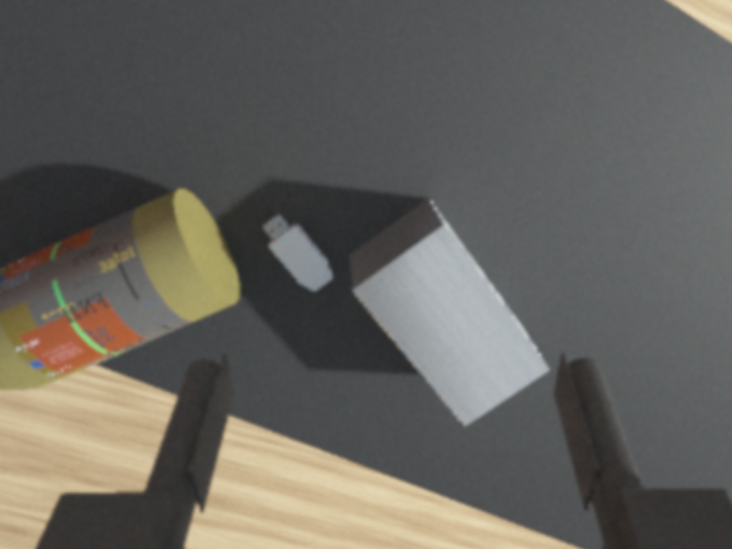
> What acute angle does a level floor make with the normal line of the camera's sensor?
About 69 deg
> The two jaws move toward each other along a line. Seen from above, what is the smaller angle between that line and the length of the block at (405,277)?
About 54 deg
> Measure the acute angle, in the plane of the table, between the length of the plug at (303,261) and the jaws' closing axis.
About 54 deg
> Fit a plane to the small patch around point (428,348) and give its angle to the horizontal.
About 0 deg
